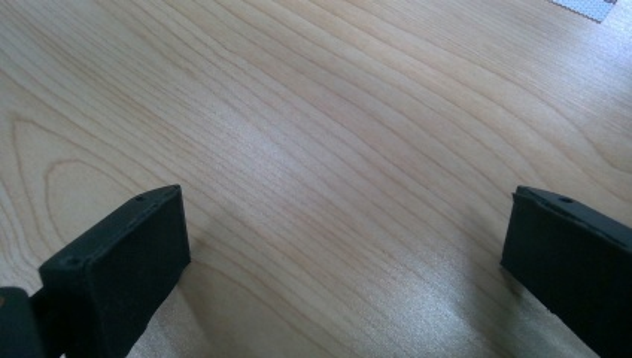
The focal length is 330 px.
Question: What's the distance to the bench at (336, 112) from the camera position in millimetres? Roughly is fine.
Answer: 121

Question: If you stretched a string from the bench at (336, 112) straight to point (187, 191), how long would it be in millimetres? Roughly is fine.
Answer: 59

Question: How far away from the viewer does point (564, 303) sit in millimetres? Roughly is fine.
Answer: 68

Question: So which is further, point (164, 311) or point (283, 139)?
Answer: point (283, 139)

Question: Could you work out the distance between point (534, 225) and point (540, 148) in millimetres? Roughly is fine.
Answer: 53

Question: Point (298, 136) closer than point (534, 225)?
Answer: No.

